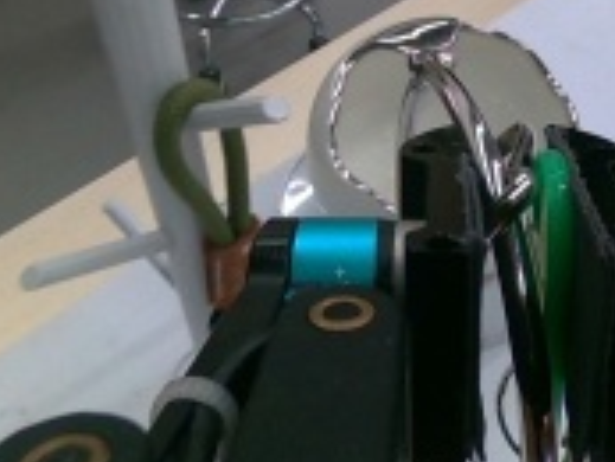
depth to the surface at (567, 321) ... 8.9 cm.
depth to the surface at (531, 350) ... 9.1 cm.
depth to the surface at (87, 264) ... 24.3 cm.
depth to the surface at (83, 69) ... 151.4 cm.
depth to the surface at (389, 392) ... 6.2 cm.
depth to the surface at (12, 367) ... 40.1 cm.
